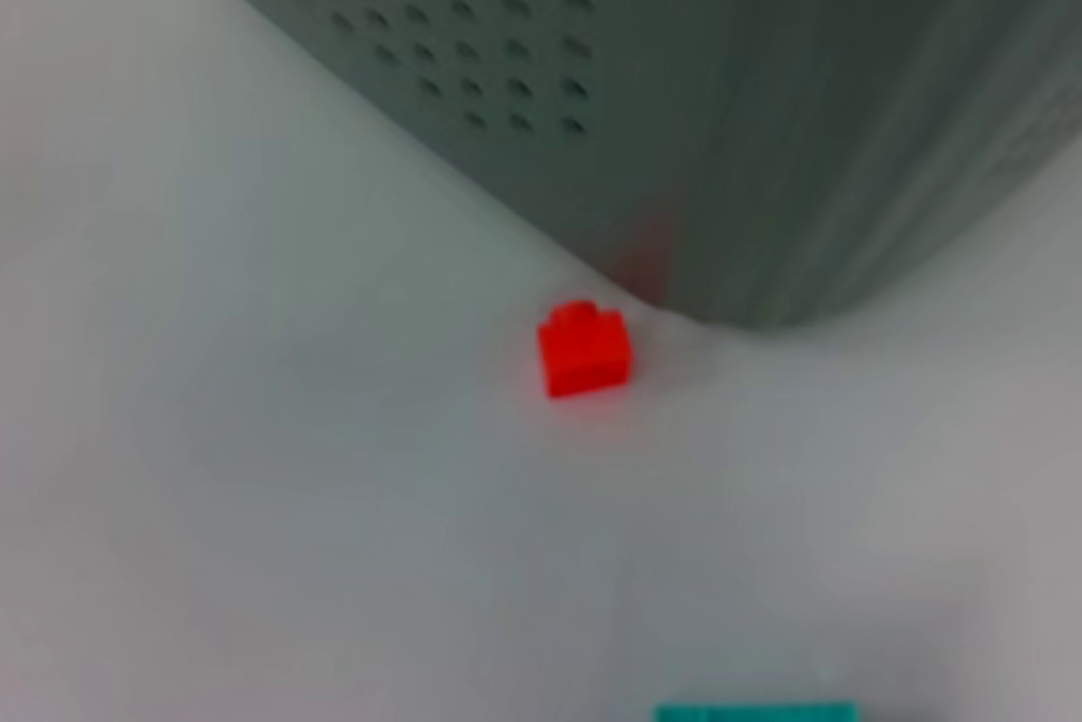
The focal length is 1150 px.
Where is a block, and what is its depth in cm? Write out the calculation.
Pixel: (587, 348)
Edges: (540, 353), (628, 339)
Apparent span = sqrt((628 - 540)^2 + (353 - 339)^2) = 89 px
True span ≈ 1.6 cm
Distance from the camera = focal length * true span / apparent span = 1150 * 1.6 / 89 = 20.7 cm
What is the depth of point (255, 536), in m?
0.220
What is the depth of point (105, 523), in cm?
22.3
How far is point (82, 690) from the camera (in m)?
0.211
